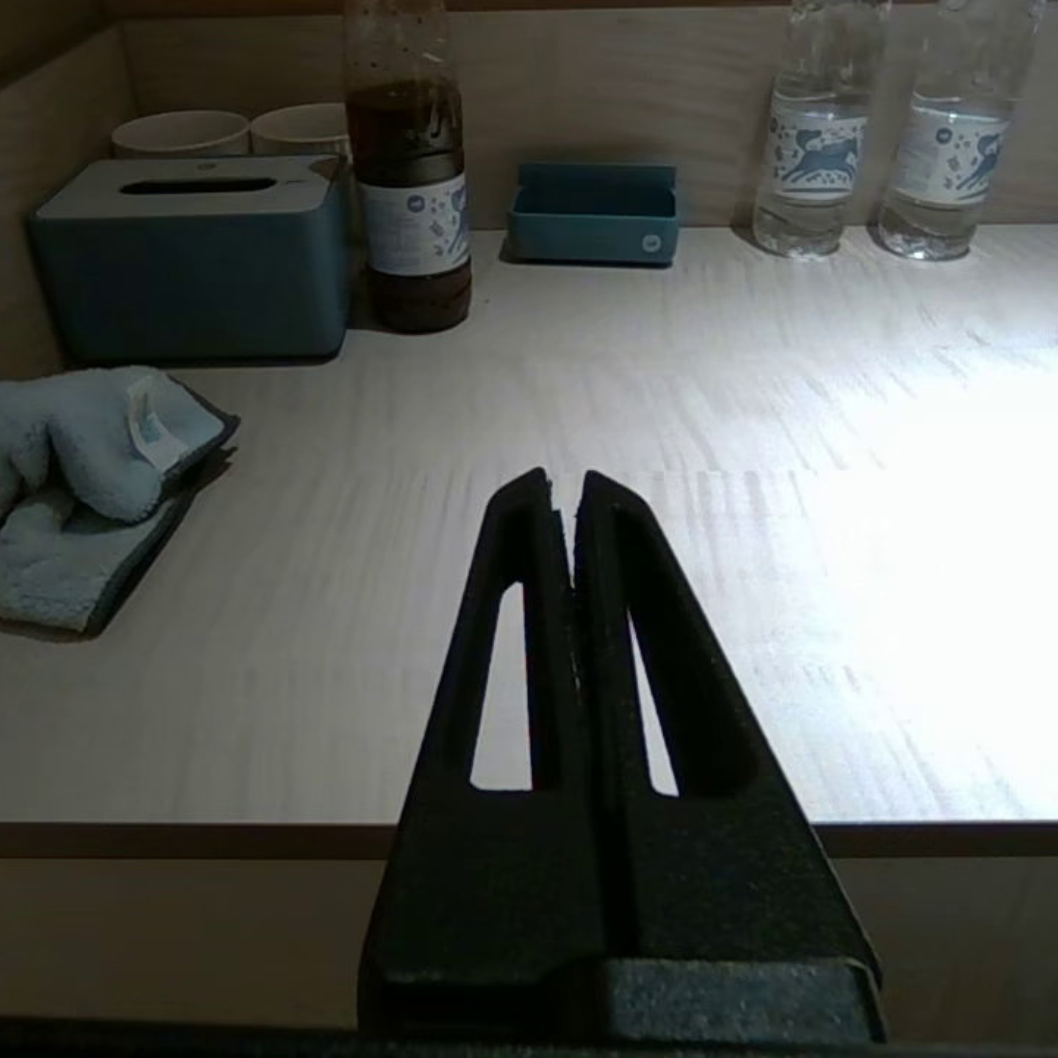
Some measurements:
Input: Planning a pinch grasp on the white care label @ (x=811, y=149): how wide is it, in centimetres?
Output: 6.0 cm.
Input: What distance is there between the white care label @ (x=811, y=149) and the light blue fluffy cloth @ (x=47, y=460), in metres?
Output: 0.503 m.
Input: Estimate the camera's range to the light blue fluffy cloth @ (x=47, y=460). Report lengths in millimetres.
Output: 409 mm.
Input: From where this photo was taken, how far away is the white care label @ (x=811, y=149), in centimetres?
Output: 61.7 cm.
